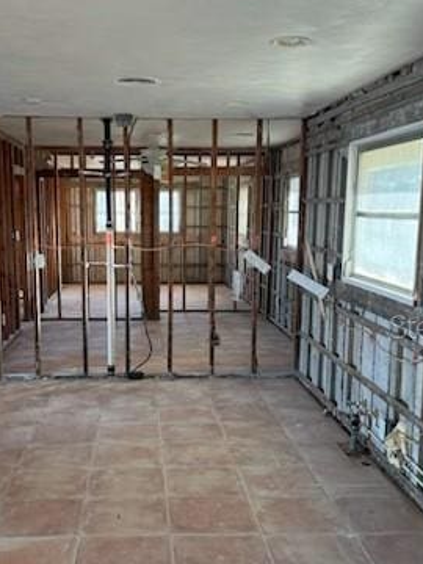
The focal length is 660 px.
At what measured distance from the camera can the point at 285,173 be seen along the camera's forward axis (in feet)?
29.5

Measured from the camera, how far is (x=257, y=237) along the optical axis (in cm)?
635

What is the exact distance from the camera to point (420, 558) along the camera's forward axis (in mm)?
3187

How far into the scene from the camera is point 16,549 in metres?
3.09

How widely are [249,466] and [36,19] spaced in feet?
9.43

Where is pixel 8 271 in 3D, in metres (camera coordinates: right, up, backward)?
(-2.51, 0.12, -7.98)

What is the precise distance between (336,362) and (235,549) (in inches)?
97.9

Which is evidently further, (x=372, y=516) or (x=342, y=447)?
(x=342, y=447)

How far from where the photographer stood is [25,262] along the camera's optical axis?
9099 mm

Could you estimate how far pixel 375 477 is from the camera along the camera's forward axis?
4.15 m

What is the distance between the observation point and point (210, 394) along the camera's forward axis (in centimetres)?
587

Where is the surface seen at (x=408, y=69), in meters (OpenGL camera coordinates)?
(1.17, 1.26, -4.13)

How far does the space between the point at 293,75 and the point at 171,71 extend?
0.80m

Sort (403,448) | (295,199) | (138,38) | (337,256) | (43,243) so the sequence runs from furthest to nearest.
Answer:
1. (43,243)
2. (295,199)
3. (337,256)
4. (403,448)
5. (138,38)

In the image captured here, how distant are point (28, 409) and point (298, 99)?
329 centimetres

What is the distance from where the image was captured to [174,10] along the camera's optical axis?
9.48 ft

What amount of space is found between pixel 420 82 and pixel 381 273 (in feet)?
4.40

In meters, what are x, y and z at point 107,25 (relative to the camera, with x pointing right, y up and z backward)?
(-0.49, 1.19, -3.11)

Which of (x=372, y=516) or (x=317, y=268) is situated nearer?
(x=372, y=516)

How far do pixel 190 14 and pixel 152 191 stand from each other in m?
6.55

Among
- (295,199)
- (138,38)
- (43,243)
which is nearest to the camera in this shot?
(138,38)

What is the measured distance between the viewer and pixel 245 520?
3475 millimetres

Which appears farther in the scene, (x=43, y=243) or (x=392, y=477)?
(x=43, y=243)
